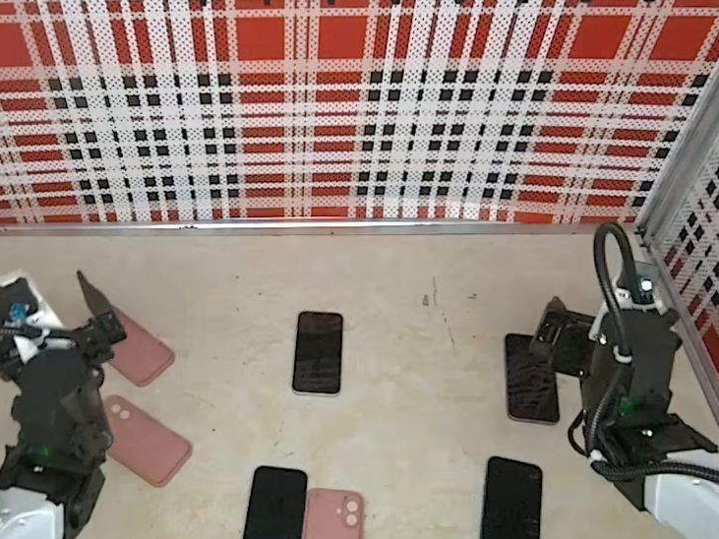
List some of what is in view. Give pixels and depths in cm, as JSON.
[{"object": "black phone", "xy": [318, 338], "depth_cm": 106.9}]
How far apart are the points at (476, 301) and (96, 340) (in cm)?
64.0
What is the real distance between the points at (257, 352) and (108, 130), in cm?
42.4
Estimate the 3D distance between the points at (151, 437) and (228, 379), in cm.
13.7
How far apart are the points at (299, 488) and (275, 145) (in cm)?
55.0
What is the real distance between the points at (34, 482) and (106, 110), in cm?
65.3
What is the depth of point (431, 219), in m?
1.28
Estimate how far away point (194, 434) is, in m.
0.99
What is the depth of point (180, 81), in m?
1.07
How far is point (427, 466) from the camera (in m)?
0.96
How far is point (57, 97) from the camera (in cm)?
108.0
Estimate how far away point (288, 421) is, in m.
1.00
